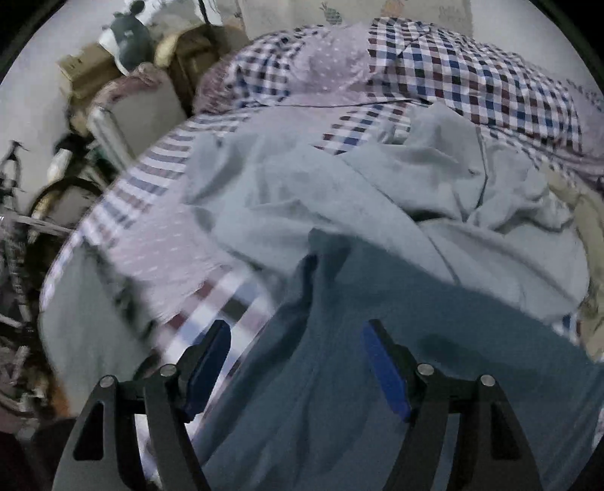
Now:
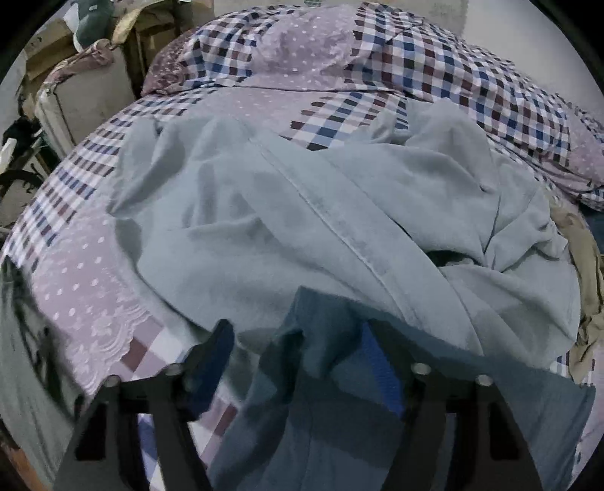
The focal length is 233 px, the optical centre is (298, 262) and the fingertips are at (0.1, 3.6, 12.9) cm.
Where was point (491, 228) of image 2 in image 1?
[476, 200]
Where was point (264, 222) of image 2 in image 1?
[302, 201]
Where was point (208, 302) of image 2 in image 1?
[264, 250]
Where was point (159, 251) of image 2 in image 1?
[228, 224]
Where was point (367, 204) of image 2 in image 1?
[366, 185]
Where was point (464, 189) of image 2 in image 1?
[452, 173]
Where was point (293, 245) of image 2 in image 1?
[318, 212]
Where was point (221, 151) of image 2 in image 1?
[269, 158]
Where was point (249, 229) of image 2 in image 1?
[291, 206]
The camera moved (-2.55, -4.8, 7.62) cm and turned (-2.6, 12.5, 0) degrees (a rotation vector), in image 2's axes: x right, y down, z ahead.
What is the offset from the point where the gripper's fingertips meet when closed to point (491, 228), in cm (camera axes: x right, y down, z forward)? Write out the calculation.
Match in image 1: (476, 200)
Lens distortion: too large to triangulate
Depth ≈ 15.9 cm
Right of the camera ≈ 18.0 cm
Down from the camera ≈ -3.2 cm
From the fingertips = (right, down, depth) − fingertips = (18.0, -3.2, 15.9) − (0.1, 3.6, 12.9) = (17.9, -6.8, 3.0) cm
Between the fingers? no
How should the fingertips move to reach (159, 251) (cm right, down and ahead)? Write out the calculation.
Match in image 1: (228, 224)
Lens distortion: large, but it mostly cancels out here
Corrected for the turn = (228, 224) rotated by (2.6, -12.5, 0) degrees = (167, 209)
Shift in y = 209 − 251 = -42 px
Pixels from centre = 209 − 262 = -53 px
Depth = (focal length × move down − pixels from centre × move ahead) ÷ shift = (233 × (-4.8) − (-53) × 7.62) ÷ (-42) = (-1118.4 − (-403.86)) ÷ (-42) = -714.54 ÷ (-42) = 17.0 cm
Right of the camera ≈ -11.6 cm
Down from the camera ≈ -0.9 cm
From the fingertips = (right, down, depth) − fingertips = (-11.6, -0.9, 17.0) − (0.1, 3.6, 12.9) = (-11.7, -4.5, 4.1) cm
Between the fingers? no
